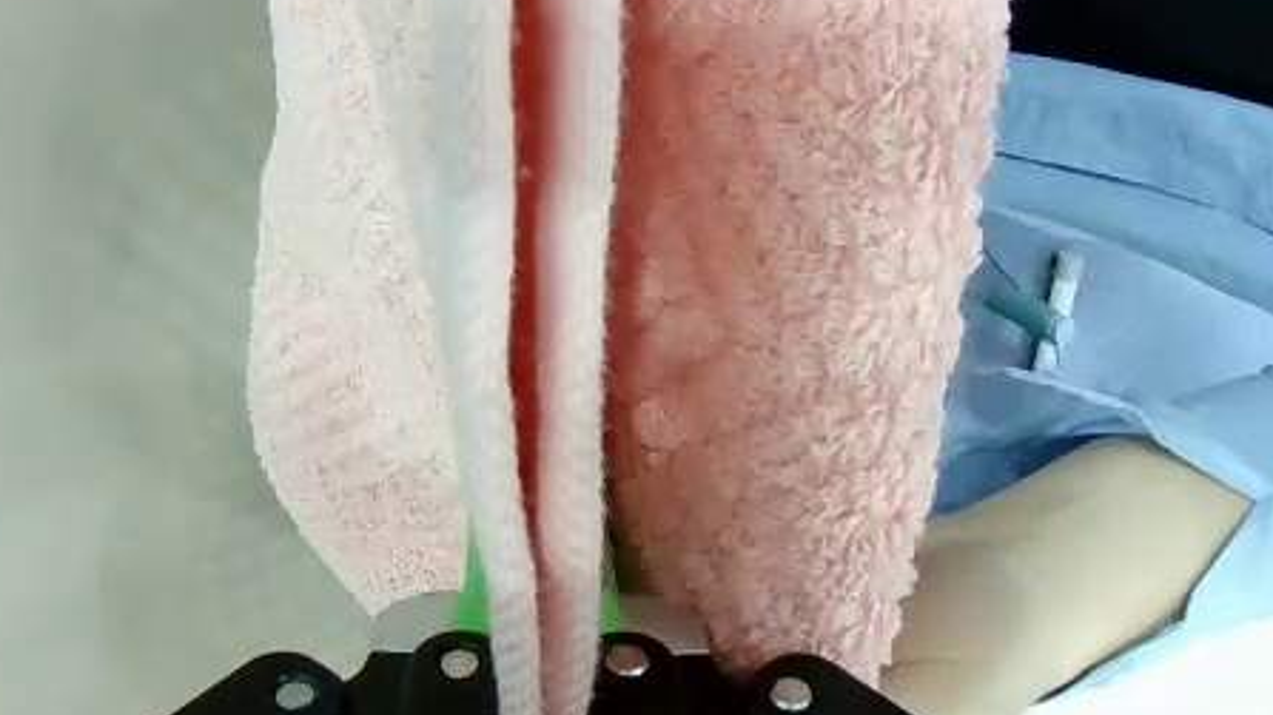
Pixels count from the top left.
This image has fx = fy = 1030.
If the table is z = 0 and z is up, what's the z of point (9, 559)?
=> 0.000 m
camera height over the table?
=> 0.471 m
